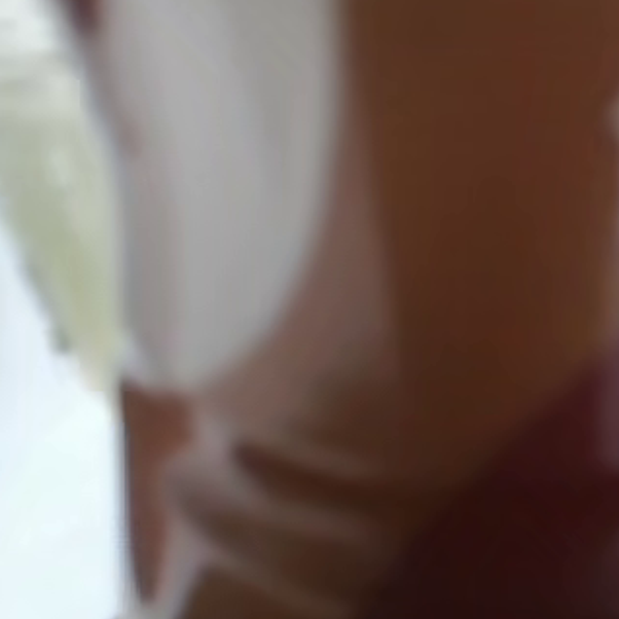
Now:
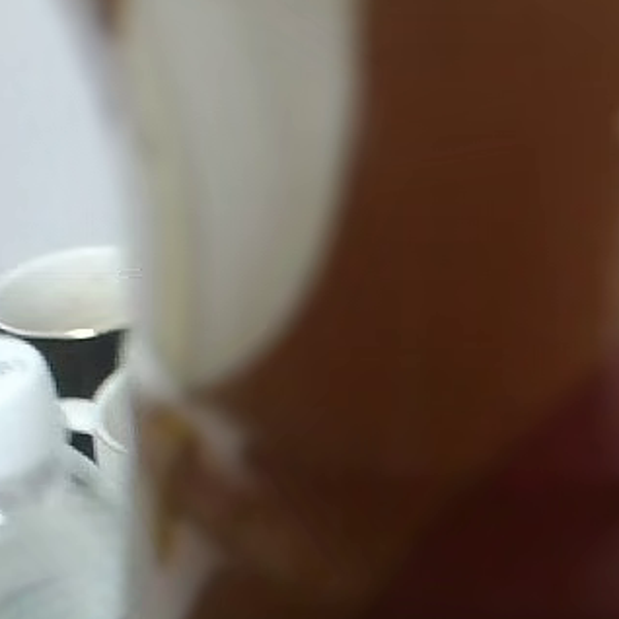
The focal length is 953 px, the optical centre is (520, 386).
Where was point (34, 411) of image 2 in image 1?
out of view
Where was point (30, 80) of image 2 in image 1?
out of view
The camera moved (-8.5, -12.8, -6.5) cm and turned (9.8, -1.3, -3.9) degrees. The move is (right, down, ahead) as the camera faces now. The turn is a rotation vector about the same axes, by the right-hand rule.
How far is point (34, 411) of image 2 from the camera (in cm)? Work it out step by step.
Same point in image 1: out of view, so can't triangulate
Estimated depth ≈ 21.2 cm
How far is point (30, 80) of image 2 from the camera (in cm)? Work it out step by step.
Same point in image 1: out of view, so can't triangulate
Estimated depth ≈ 45.1 cm
